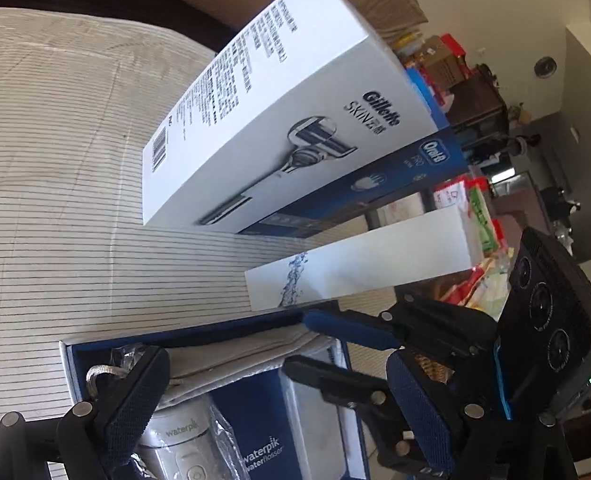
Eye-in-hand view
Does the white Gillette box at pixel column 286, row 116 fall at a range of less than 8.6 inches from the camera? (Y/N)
Y
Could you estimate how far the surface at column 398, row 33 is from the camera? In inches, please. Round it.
51 inches
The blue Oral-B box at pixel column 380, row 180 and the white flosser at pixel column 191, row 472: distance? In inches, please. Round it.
9 inches
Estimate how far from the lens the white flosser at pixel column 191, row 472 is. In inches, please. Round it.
4 inches
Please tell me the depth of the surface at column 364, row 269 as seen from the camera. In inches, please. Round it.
8 inches
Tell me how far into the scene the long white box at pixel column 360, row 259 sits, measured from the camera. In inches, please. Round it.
8 inches
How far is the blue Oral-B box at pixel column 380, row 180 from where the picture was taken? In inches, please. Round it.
9 inches
